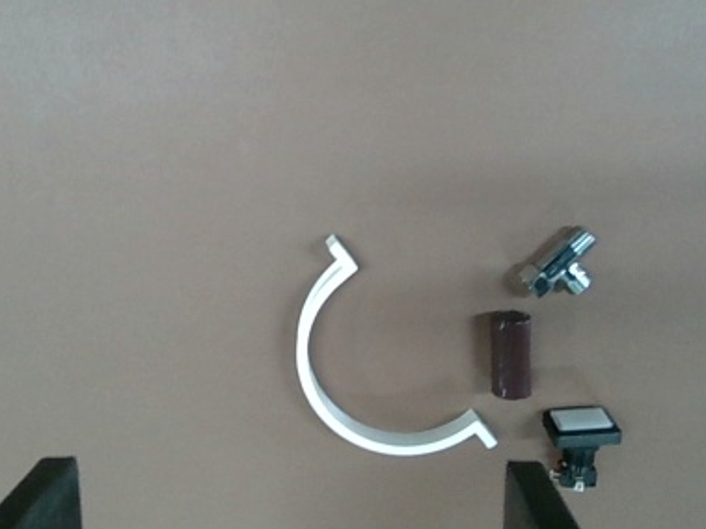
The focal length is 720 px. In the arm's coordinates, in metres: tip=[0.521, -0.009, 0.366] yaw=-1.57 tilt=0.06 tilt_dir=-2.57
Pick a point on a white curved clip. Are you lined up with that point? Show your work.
White curved clip: pixel (371, 438)
Spot straight below the gripper: (308, 244)
Error right in the image ≈ 0.044 m
Error up in the image ≈ -0.147 m
Image right, in the arm's axes = (cos(yaw), sin(yaw)) = (cos(-1.57), sin(-1.57)) = (0.001, -1.000)
Image up, in the arm's axes = (-sin(yaw), cos(yaw)) = (1.000, 0.001)
Move = error right × image right + error up × image up = 0.044 × (0.001, -1.000) + (-0.147) × (1.000, 0.001) = (-0.147, -0.044) m
Goal = tip + move = (0.521, -0.009) + (-0.147, -0.044) = (0.374, -0.053) m
Length of the move = √((-0.147)² + (-0.044)²) = 0.153 m
Lined up (within 0.02 m)? 0.153 ≥ 0.02, so no
